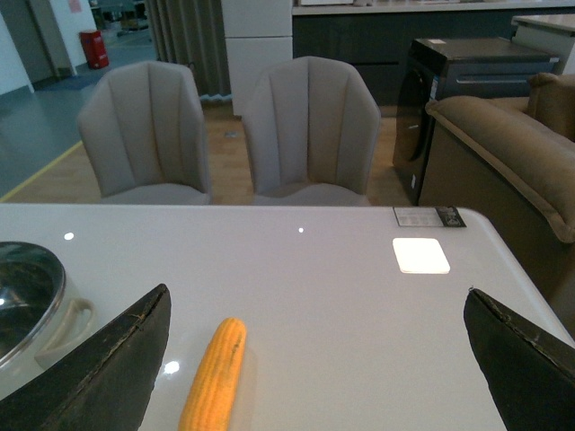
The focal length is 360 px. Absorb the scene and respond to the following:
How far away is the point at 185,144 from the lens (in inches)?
50.72

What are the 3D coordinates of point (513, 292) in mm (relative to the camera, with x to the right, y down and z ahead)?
(372, 120, 584)

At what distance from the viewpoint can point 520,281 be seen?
606mm

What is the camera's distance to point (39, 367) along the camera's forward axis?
33.9 cm

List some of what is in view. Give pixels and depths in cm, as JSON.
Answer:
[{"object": "corn", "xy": [216, 378], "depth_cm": 38.0}]

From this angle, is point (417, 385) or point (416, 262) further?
point (416, 262)

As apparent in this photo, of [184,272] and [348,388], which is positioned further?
[184,272]

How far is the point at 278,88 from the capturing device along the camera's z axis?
1.205m

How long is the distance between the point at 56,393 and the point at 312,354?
1.475 ft

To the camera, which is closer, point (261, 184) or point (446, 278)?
point (446, 278)

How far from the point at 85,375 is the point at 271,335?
460 millimetres

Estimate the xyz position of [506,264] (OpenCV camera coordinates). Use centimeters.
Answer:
(39.5, 8.1, 64.2)

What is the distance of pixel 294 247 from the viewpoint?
68.7cm

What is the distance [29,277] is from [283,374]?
1.117 ft

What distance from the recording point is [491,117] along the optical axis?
4.342 feet

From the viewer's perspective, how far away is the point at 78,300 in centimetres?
39.2

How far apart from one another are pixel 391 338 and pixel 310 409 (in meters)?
0.160

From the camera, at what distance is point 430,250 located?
0.672 m
